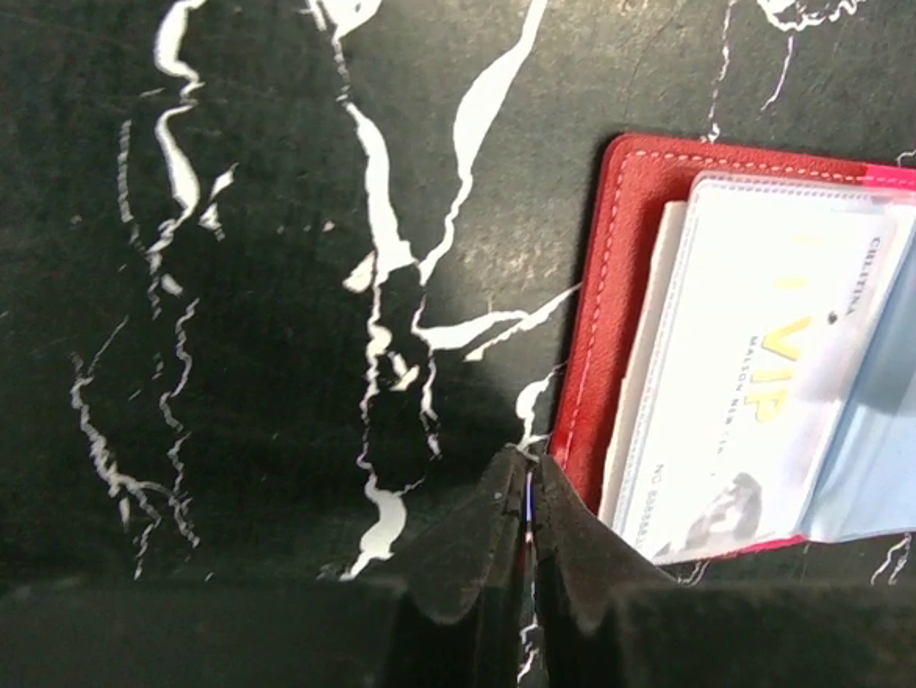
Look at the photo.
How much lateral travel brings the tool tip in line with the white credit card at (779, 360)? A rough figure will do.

Right by 6 cm.

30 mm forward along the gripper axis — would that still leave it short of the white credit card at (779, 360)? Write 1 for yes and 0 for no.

0

